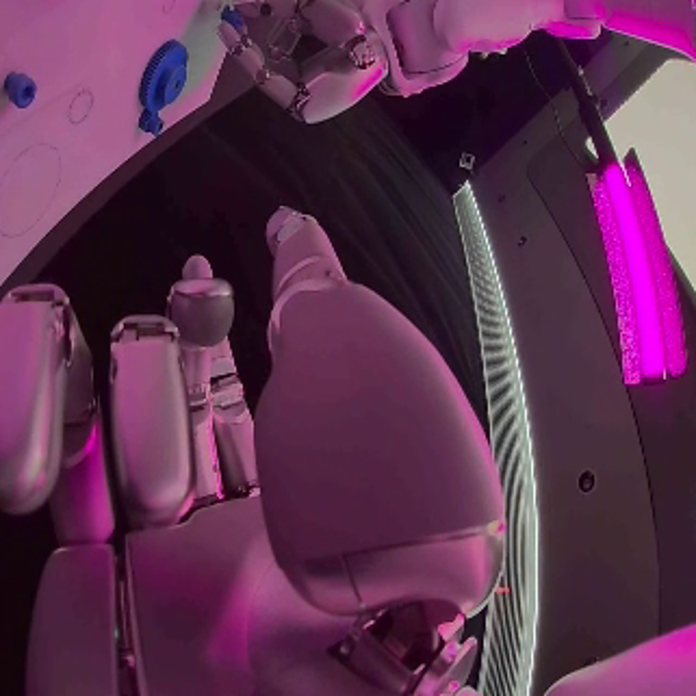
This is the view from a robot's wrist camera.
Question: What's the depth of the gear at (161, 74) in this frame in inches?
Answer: 6.8 in

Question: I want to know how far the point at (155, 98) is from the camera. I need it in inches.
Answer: 7.1 in

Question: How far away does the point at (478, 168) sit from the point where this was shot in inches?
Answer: 121.0 in

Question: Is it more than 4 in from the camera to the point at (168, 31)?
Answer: yes

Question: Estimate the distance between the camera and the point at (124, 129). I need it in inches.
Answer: 7.1 in

